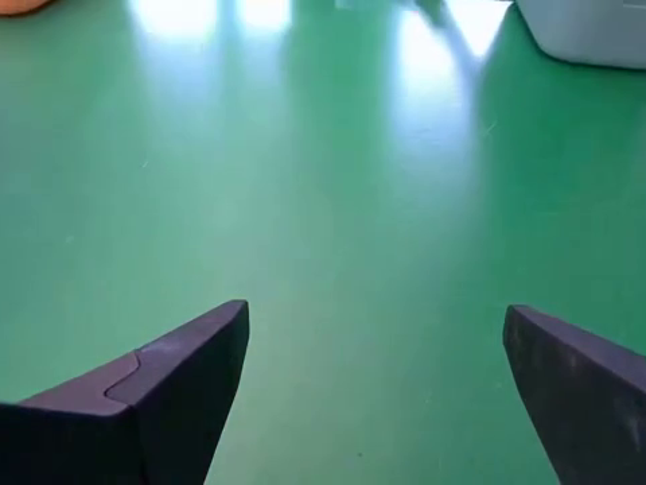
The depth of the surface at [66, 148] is 26.3 centimetres.
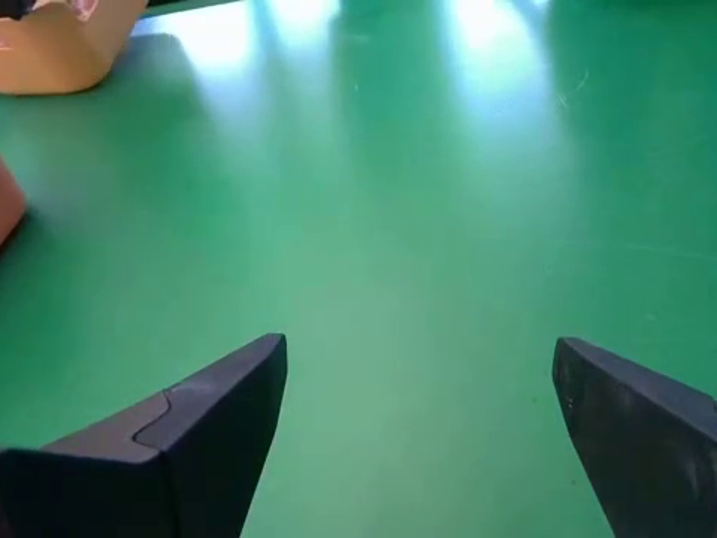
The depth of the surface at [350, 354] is 20.9 centimetres.
